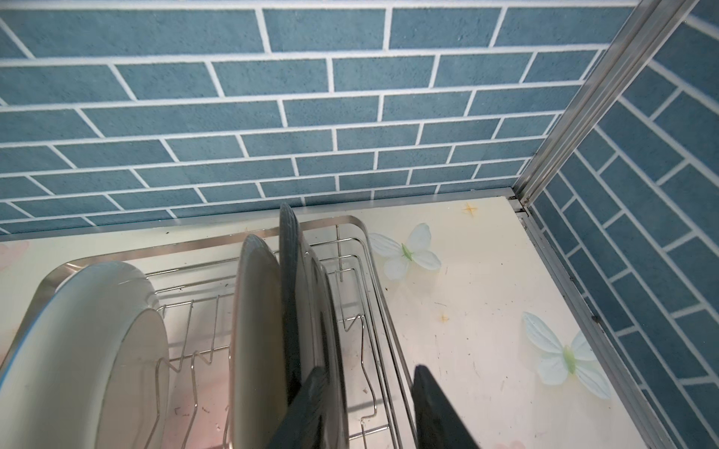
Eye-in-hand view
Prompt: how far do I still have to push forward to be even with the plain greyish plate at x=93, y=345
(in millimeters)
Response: 41 mm.

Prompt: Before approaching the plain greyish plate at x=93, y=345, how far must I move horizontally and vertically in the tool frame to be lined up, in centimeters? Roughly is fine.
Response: Left by 15 cm / down by 3 cm.

